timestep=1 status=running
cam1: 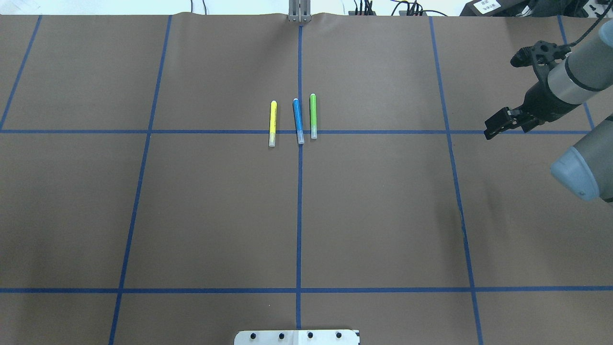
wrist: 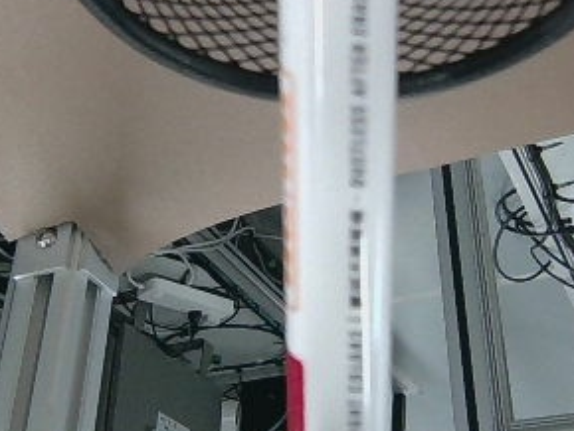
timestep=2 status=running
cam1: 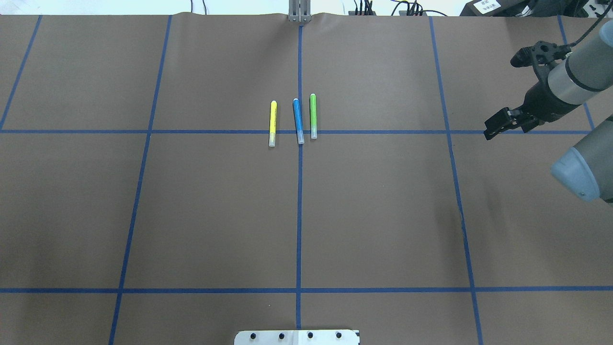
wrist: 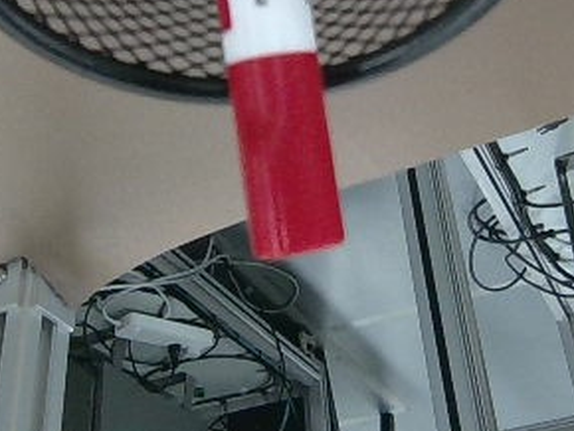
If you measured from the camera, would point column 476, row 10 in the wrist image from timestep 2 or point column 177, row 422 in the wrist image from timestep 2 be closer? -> point column 476, row 10 in the wrist image from timestep 2
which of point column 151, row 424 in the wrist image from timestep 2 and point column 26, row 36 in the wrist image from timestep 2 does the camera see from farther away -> point column 151, row 424 in the wrist image from timestep 2
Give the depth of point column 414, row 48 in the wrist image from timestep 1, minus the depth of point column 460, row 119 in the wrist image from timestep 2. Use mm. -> -161 millimetres
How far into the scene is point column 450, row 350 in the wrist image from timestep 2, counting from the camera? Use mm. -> 969 millimetres
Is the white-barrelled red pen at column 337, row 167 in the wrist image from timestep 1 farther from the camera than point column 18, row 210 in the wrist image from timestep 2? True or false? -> false
